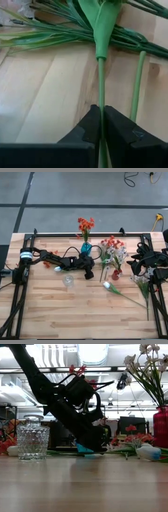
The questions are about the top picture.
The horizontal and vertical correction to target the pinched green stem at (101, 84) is zero centimetres to the left and two centimetres up.
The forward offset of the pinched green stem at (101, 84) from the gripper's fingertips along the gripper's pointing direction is one centimetre.
